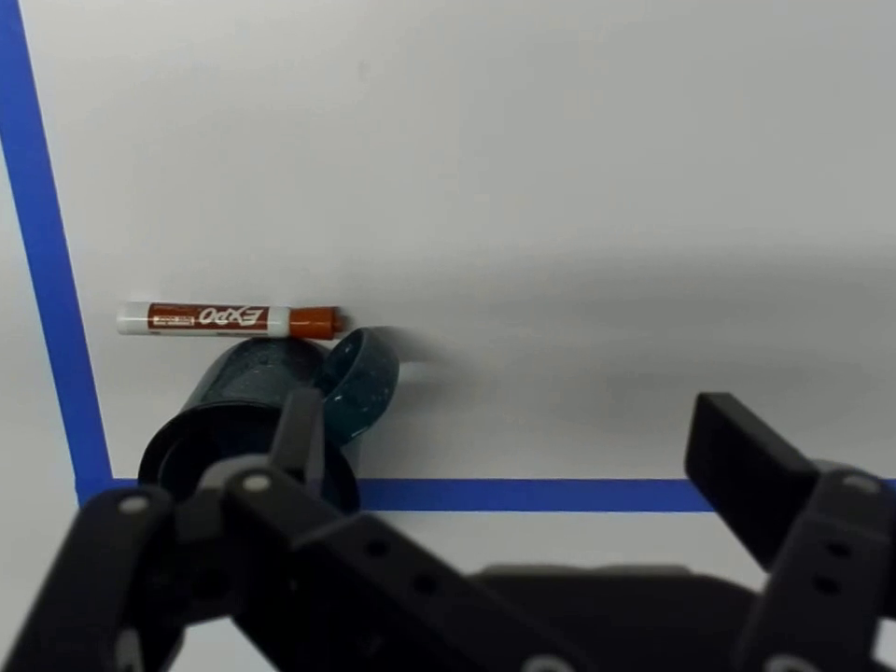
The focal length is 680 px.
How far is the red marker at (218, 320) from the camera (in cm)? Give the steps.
Real span ≈ 12.6 cm
Opposite edges: (117, 318), (342, 323)
Span in pixels = √((342 − 117)² + (323 − 318)²) = 225 px
Depth = focal length × real span ÷ span in pixels = 680 × 12.6 ÷ 225 = 38.1 cm
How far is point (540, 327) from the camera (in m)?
0.374
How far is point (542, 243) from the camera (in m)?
0.356
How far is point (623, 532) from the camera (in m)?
0.422
